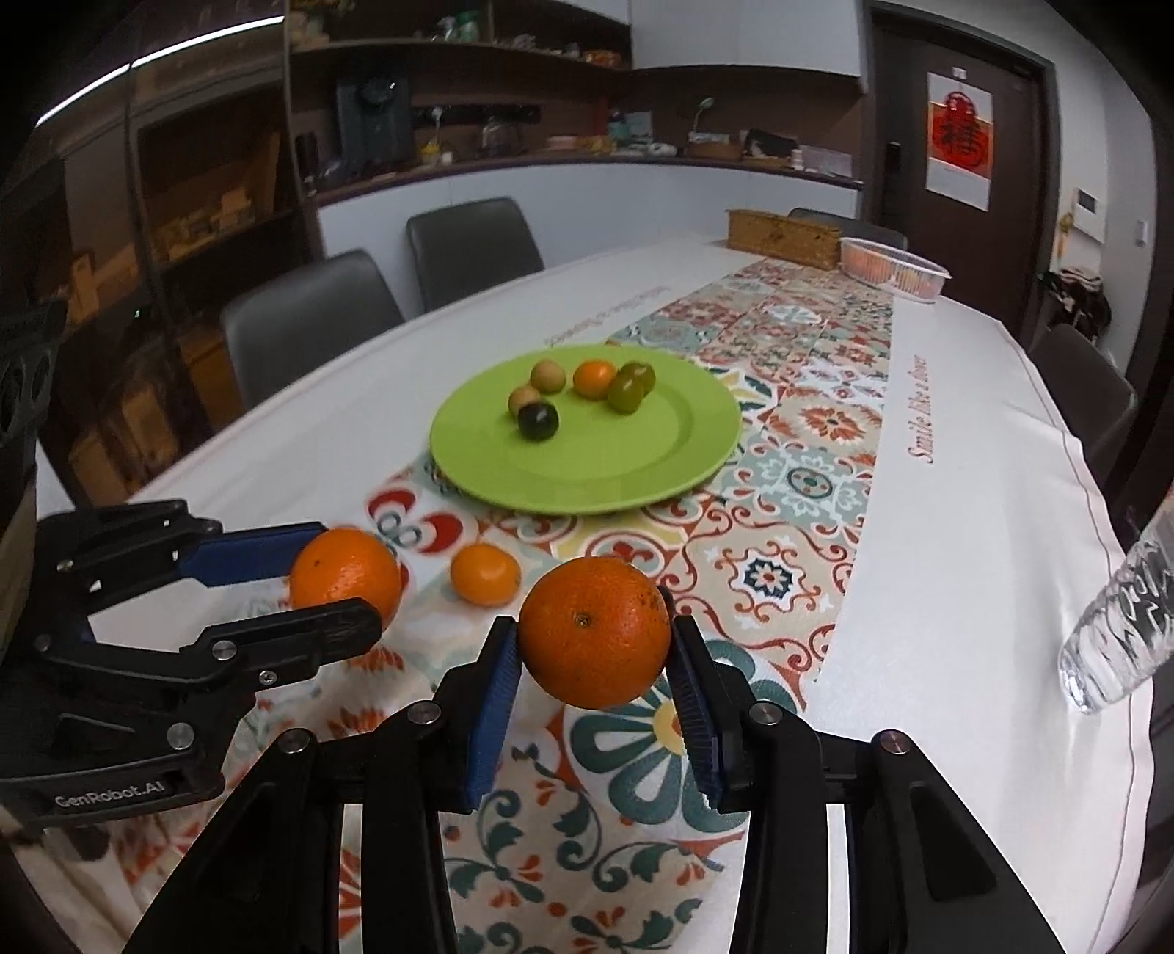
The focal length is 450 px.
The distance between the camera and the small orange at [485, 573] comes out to 0.201 metres.
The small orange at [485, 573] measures 0.035 metres across.
